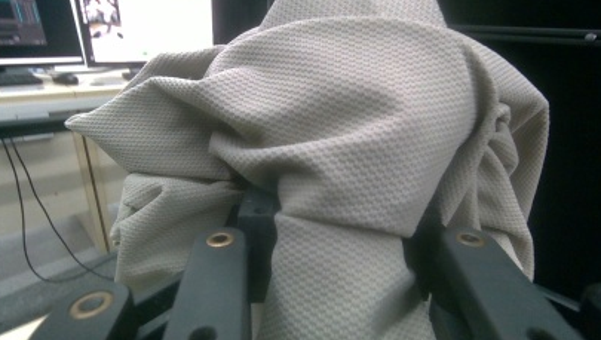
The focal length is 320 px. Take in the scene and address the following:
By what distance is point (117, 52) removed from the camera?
1402mm

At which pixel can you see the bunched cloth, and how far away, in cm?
[337, 213], 6.8 cm

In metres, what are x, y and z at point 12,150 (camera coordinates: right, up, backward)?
(-0.971, 0.065, -1.062)

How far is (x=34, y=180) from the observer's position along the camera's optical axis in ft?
3.72

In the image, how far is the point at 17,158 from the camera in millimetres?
1075

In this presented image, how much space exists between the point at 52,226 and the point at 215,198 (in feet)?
4.86

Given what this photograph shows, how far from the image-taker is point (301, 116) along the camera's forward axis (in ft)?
0.24

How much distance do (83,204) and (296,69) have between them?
1508mm

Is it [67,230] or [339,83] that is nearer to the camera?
[339,83]

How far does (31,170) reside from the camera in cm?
112.0

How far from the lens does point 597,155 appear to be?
2.792ft

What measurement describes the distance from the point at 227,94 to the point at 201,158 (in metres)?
0.02

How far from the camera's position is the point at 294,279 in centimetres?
7.0

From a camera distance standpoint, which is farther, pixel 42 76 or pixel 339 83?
pixel 42 76

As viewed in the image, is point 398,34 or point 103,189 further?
point 103,189

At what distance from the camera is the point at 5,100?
966mm

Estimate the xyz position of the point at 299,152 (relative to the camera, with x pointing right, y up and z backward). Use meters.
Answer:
(0.000, 0.004, -0.070)

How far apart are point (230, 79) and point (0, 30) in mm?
1634
